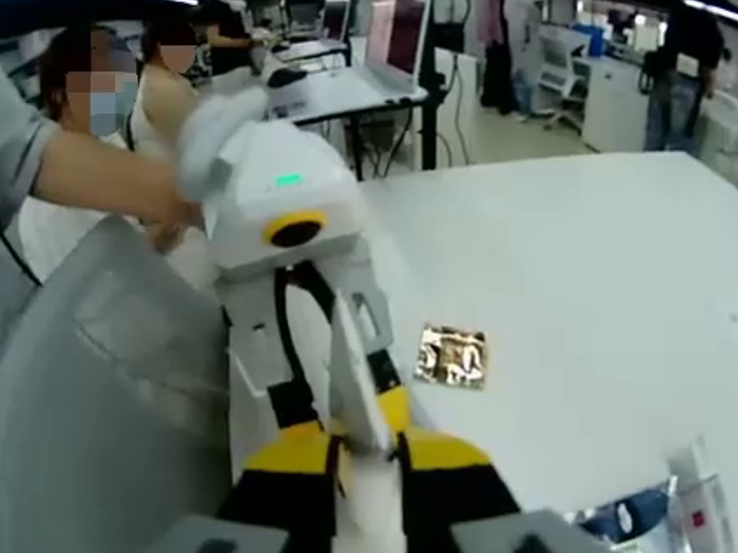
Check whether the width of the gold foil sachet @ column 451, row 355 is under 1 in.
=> no
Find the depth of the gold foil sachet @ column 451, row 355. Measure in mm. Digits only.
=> 320
